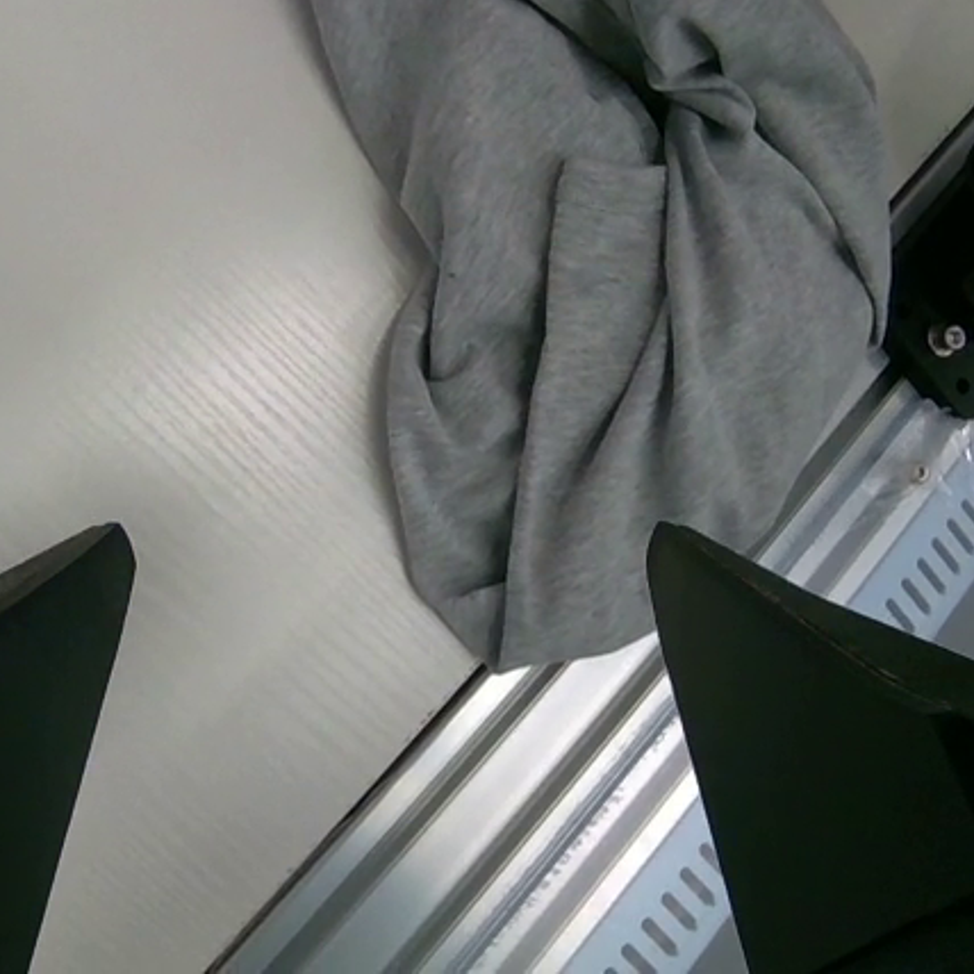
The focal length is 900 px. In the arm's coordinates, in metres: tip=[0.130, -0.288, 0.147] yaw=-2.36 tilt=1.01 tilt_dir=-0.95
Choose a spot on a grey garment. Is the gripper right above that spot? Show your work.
Grey garment: at (606, 96)
Spot straight below the gripper: (282, 537)
Gap right in the picture ≈ 0.102 m
Gap up in the picture ≈ 0.147 m
Picture right, in the arm's axes = (cos(yaw), sin(yaw)) = (cos(-2.36), sin(-2.36)) = (-0.710, -0.704)
Picture up, in the arm's axes = (-sin(yaw), cos(yaw)) = (0.704, -0.710)
Move = gap right × picture right + gap up × picture up = 0.102 × (-0.710, -0.704) + 0.147 × (0.704, -0.710) = (0.031, -0.176) m
New position = tip + move = (0.130, -0.288) + (0.031, -0.176) = (0.161, -0.464) m
Distance to move = √(0.031² + (-0.176)²) = 0.179 m
Lined up (within 0.02 m)? 0.179 ≥ 0.02, so no
